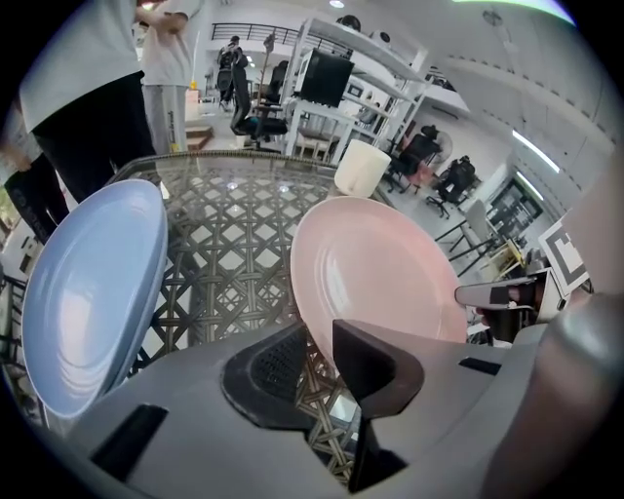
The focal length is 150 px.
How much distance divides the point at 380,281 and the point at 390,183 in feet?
8.500

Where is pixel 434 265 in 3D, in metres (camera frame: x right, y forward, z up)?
(0.175, 0.187, -0.023)

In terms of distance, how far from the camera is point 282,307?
0.461ft

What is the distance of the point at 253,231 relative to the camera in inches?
7.18

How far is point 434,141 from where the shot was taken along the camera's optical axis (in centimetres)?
164.2

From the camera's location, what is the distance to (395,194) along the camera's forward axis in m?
2.182

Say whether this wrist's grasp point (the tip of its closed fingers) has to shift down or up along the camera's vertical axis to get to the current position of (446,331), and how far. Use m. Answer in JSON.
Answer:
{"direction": "down", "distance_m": 0.054}

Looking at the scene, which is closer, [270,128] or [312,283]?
[312,283]

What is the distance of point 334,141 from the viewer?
163.3 centimetres

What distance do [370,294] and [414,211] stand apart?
2.490 metres

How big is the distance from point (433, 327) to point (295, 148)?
2408 mm

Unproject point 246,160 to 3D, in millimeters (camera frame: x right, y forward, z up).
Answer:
(-151, 270, 192)

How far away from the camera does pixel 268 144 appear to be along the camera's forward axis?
1.551 meters

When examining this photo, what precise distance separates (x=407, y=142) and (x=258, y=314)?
3.153 m

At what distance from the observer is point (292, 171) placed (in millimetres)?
296

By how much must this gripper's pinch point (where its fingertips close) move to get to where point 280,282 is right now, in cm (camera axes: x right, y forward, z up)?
(-4.8, 4.5, 1.9)

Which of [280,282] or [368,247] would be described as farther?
[368,247]

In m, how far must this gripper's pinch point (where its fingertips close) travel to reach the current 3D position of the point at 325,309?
0.025

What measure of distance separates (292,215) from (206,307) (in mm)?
162

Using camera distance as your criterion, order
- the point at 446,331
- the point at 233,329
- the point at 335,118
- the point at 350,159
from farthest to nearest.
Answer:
the point at 335,118 > the point at 350,159 > the point at 446,331 > the point at 233,329

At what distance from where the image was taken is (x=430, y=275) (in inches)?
7.38

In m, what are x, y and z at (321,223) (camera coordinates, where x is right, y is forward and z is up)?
(0.005, 0.163, 0.029)

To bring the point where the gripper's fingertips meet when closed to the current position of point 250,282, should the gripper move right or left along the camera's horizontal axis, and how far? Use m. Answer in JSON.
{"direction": "left", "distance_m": 0.078}

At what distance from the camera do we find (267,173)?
0.871ft

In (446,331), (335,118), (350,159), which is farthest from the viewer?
(335,118)

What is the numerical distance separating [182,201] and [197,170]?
0.096 m

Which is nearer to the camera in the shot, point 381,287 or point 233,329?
point 233,329
